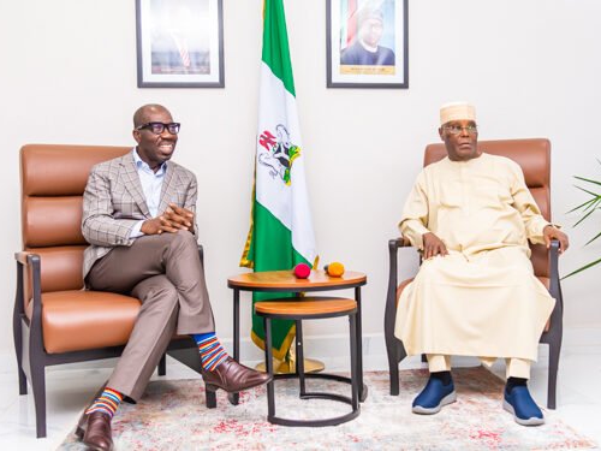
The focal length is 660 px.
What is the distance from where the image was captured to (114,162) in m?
2.90

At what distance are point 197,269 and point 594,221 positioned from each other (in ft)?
7.93

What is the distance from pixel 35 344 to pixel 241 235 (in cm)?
137

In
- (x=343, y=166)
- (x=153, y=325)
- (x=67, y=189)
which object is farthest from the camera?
(x=343, y=166)

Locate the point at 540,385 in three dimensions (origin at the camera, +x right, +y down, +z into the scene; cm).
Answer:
(108, 72, 299)

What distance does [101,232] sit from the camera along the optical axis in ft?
8.80

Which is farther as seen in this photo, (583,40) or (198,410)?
(583,40)

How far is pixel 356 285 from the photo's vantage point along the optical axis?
262 cm

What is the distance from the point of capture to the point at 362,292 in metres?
3.62

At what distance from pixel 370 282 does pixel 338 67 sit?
117cm

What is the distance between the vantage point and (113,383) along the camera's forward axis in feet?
7.51

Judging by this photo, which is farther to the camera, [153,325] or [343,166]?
[343,166]

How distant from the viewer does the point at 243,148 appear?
3.51 metres

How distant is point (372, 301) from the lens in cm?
364

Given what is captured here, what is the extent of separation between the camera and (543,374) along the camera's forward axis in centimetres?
317

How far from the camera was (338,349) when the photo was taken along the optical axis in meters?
3.57

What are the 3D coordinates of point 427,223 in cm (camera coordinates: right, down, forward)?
(59, -1, 310)

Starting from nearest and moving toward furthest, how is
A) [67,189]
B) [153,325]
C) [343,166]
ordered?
[153,325], [67,189], [343,166]

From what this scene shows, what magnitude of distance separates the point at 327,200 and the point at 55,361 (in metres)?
1.70

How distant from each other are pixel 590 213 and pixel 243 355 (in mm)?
1991

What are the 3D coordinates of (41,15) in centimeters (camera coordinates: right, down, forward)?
(-132, -107, 334)

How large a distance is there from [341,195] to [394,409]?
132 cm

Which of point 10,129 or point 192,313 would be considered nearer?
point 192,313
